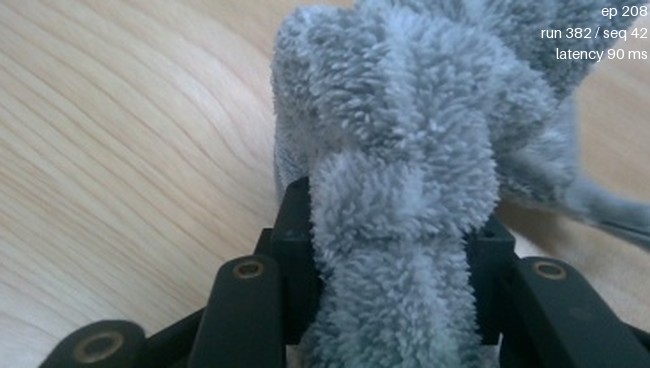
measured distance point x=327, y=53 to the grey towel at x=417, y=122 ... 0.02 meters.
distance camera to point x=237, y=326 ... 0.06 meters.
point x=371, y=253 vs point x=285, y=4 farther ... Point x=285, y=4.
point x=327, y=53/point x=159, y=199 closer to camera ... Point x=327, y=53.
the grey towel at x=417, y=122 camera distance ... 0.07 meters.
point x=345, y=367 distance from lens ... 0.07 meters.
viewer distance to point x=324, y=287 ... 0.07 meters.
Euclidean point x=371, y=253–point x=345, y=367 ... 0.02 meters.
